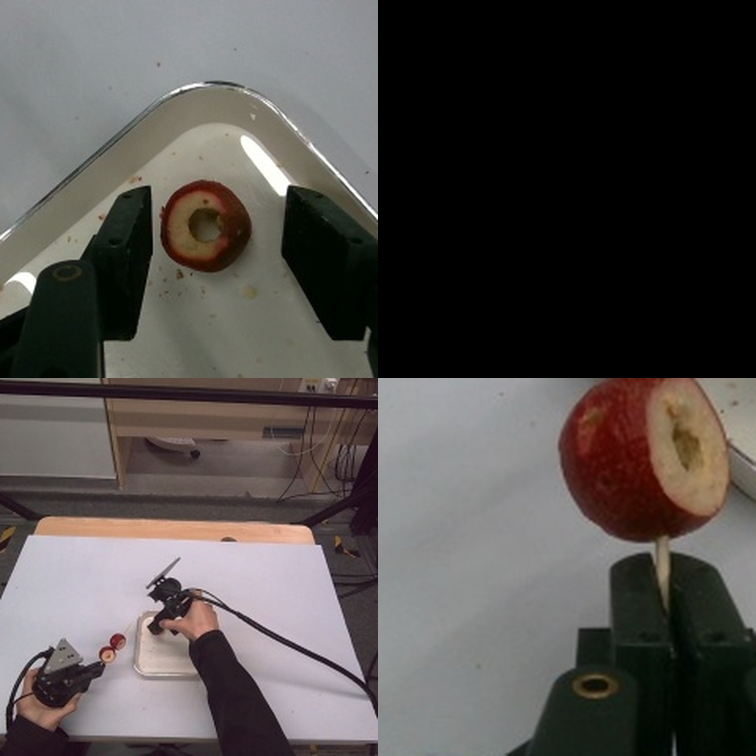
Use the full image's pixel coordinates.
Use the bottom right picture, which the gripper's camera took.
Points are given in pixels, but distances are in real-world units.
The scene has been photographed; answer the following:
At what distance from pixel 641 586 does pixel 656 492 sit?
0.020m

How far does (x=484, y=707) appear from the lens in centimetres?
13.1

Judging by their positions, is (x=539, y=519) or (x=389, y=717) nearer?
(x=389, y=717)

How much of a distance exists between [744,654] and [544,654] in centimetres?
7.3

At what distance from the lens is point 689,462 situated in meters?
0.079

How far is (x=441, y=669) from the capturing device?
13.6 centimetres

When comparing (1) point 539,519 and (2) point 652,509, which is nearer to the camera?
(2) point 652,509

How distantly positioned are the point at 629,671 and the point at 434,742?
2.73 inches

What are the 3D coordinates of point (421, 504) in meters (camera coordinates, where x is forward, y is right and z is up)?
(0.164, -0.042, 0.018)

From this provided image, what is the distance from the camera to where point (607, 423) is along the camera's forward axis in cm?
7.6

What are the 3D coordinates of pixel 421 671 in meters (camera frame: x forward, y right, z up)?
(0.136, -0.035, -0.026)

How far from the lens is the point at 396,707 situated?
0.431ft

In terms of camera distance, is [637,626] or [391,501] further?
[391,501]

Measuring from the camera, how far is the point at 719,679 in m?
0.072

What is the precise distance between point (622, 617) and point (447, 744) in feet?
0.217

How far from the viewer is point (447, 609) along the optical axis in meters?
0.145

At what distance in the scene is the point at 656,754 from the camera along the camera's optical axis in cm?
7.5
